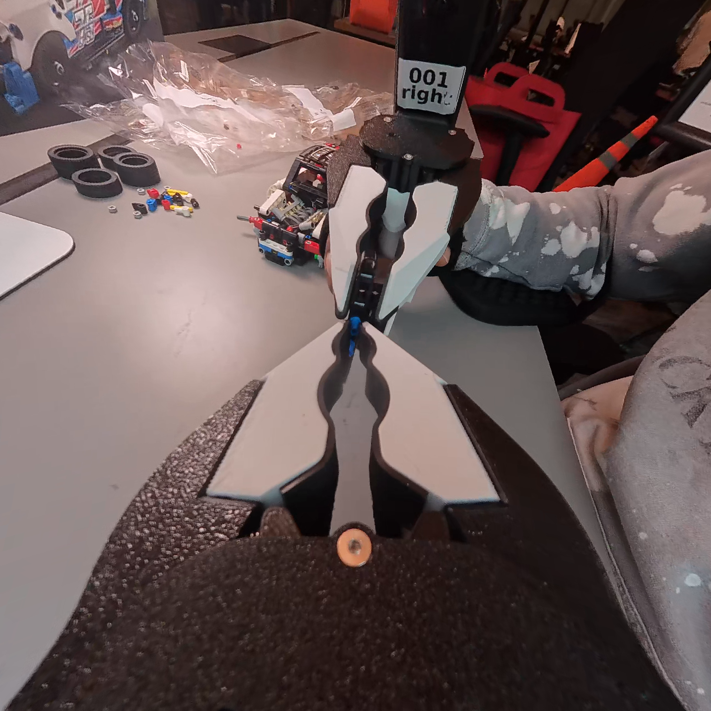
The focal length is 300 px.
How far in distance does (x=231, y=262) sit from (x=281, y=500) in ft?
1.00

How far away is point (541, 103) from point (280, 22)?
102.9 centimetres

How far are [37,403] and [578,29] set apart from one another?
552.6 centimetres

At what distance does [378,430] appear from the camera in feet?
0.26

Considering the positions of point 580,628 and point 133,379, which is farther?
point 133,379

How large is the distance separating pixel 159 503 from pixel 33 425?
0.20 meters

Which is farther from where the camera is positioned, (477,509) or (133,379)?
(133,379)

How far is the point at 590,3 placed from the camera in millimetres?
4007

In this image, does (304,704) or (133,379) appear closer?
(304,704)

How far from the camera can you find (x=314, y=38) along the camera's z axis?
1088 millimetres

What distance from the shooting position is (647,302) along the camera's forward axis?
1.77m

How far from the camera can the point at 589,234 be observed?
12.46 inches

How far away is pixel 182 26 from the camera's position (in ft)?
8.20

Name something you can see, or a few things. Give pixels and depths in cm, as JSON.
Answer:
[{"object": "black assembly", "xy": [365, 284], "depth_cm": 14.6}, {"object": "partly built model car", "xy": [292, 223], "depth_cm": 32.7}, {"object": "small blue pin", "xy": [354, 334], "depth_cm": 12.8}]

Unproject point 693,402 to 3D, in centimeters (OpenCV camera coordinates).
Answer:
(24.0, 3.3, 21.2)

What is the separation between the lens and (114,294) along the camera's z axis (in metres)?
0.26

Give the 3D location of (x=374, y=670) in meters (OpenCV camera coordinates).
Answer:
(0.003, 0.041, 0.039)

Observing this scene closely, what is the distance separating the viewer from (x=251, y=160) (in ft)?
1.51
